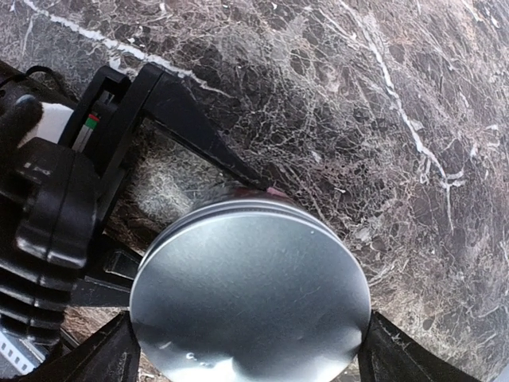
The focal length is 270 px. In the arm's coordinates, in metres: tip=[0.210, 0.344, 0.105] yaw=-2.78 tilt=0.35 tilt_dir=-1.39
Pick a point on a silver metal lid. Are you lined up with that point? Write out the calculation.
Silver metal lid: pixel (250, 292)
Where the gripper would land: (248, 330)
Gap right in the image ≈ 0.000 m
Gap up in the image ≈ 0.022 m
Image right, in the arm's axes = (cos(yaw), sin(yaw)) = (cos(-2.78), sin(-2.78)) = (-0.935, -0.354)
Image up, in the arm's axes = (-sin(yaw), cos(yaw)) = (0.354, -0.935)
Move = gap right × image right + gap up × image up = 0.000 × (-0.935, -0.354) + 0.022 × (0.354, -0.935) = (0.008, -0.021) m
Goal = tip + move = (0.210, 0.344) + (0.008, -0.021) = (0.218, 0.323) m
Distance to move = √(0.008² + (-0.021)²) = 0.022 m
Lined up (within 0.02 m)? 0.022 ≥ 0.02, so no
